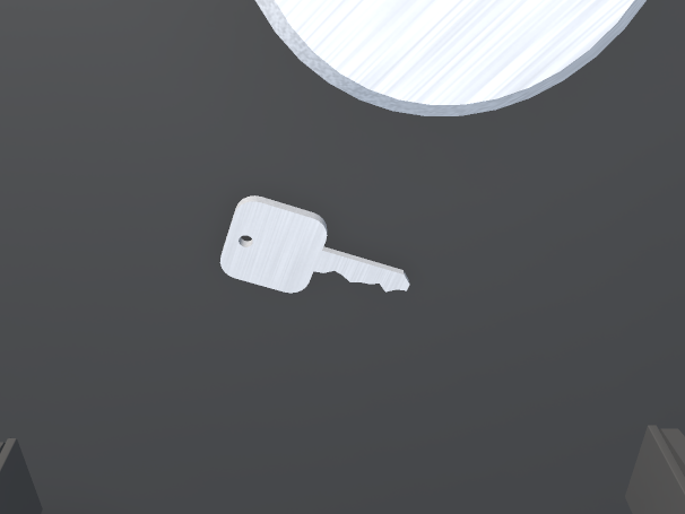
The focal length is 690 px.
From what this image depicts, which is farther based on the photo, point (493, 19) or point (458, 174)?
point (458, 174)

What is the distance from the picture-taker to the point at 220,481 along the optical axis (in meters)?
0.256

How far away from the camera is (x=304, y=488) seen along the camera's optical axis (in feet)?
0.848

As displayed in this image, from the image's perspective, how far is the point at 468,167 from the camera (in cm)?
18.7

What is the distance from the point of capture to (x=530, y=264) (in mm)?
205

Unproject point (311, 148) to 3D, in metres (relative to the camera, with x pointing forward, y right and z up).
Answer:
(0.184, -0.008, 0.029)

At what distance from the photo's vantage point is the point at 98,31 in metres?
0.166

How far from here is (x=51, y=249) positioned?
0.655 feet

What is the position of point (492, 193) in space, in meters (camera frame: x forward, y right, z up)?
(0.192, 0.042, 0.018)

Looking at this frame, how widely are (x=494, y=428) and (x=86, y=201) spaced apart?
0.508 feet

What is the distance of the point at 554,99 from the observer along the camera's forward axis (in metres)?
0.177

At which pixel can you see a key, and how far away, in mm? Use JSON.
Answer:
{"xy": [292, 250], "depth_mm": 197}

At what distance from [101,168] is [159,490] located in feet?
0.436

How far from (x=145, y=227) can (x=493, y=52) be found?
0.110 m

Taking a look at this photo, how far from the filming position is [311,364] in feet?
0.738

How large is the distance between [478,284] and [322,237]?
0.051m

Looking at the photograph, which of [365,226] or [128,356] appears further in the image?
[128,356]

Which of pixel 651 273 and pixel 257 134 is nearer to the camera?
pixel 257 134
